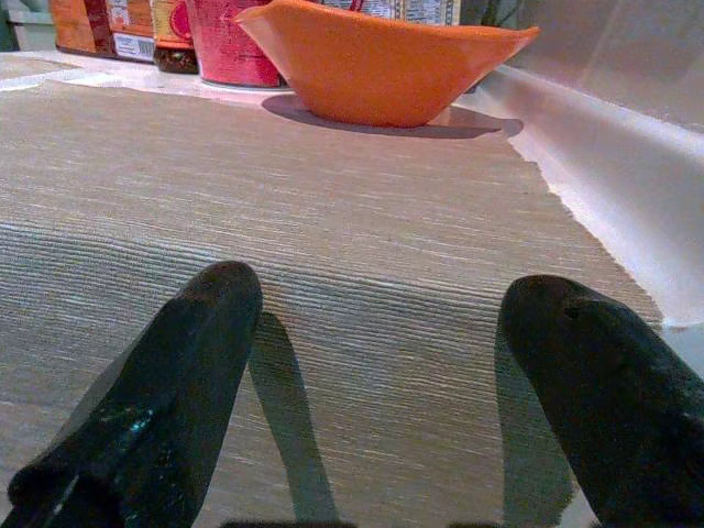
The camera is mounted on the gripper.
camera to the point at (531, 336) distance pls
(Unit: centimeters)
9.1
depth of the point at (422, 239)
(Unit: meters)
0.133
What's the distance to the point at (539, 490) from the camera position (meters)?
0.129
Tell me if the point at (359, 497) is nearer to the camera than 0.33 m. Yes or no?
Yes
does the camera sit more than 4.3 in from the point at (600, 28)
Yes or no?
Yes
